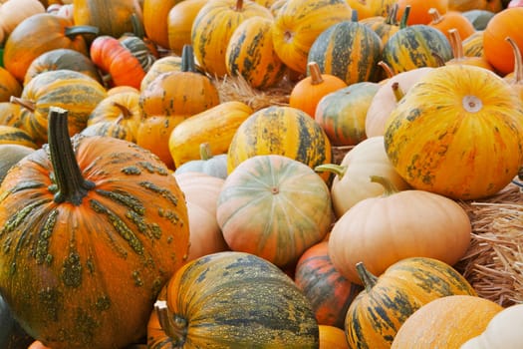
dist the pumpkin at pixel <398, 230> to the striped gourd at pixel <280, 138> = 1.6 feet.
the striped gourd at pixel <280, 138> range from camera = 6.0 feet.
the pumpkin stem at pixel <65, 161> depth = 4.1 feet.
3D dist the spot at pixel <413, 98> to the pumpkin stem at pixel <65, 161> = 2.0 feet.
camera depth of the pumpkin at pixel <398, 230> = 4.7 feet.
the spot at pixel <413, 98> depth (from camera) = 5.0 feet.
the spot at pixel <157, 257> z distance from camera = 4.3 feet.
